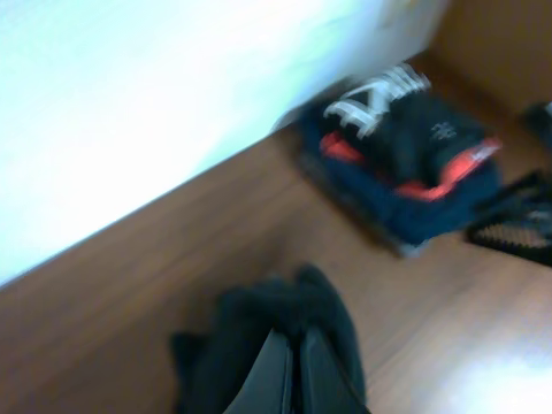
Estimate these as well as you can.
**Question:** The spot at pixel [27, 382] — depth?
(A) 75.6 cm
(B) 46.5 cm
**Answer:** B

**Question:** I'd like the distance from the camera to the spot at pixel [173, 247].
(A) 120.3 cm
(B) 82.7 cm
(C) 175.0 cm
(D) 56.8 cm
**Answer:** D

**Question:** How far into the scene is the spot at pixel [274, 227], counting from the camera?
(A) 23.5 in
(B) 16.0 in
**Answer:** A

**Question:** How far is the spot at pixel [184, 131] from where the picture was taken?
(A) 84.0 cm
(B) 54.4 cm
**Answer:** B

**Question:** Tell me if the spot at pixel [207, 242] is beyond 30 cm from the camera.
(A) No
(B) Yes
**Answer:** B

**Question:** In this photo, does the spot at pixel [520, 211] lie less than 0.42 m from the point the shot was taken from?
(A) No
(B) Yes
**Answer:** B

